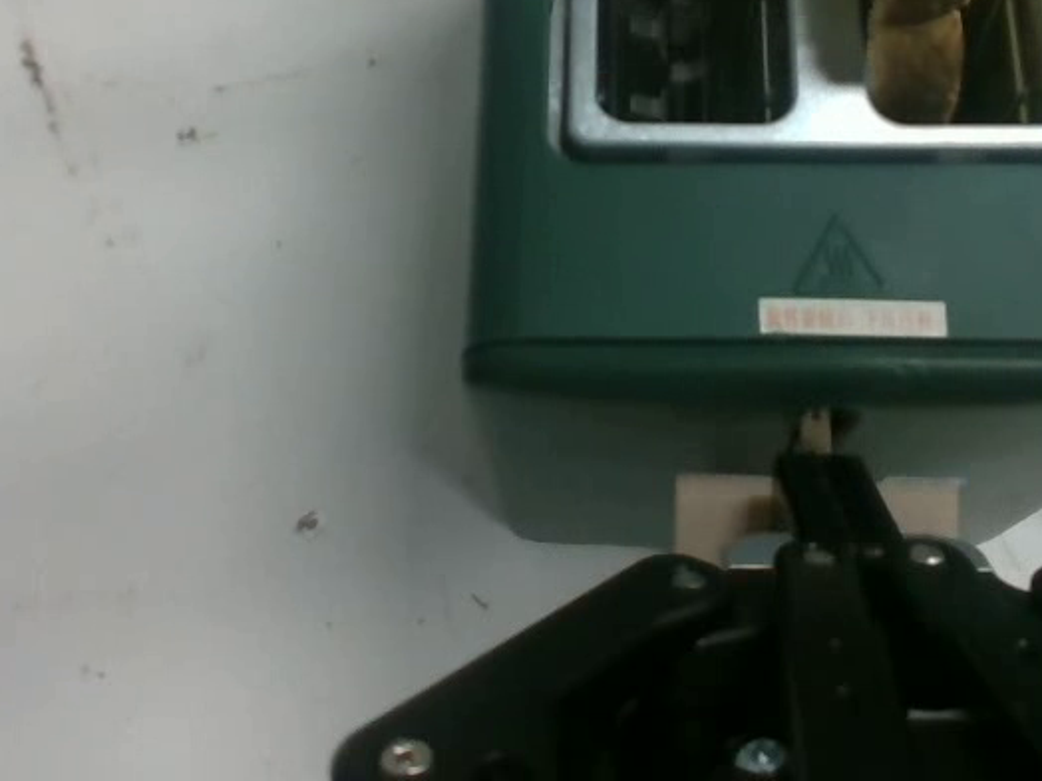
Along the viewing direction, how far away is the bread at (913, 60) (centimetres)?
Estimated at 20.6 centimetres.
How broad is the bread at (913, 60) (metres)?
About 0.016 metres across.
